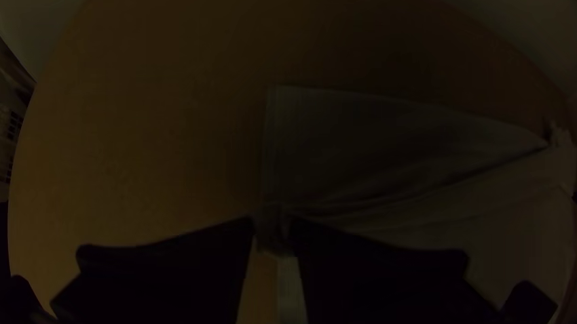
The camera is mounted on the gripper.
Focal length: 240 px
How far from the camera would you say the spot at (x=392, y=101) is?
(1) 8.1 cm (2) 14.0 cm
2
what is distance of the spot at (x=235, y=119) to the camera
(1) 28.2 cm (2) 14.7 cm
2
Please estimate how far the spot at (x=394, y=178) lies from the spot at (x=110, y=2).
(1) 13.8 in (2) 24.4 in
1
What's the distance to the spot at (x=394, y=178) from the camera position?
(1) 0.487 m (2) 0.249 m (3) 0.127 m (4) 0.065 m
3
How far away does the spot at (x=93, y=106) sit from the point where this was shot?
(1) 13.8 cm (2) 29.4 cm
1
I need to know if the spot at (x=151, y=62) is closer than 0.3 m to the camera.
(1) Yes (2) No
1
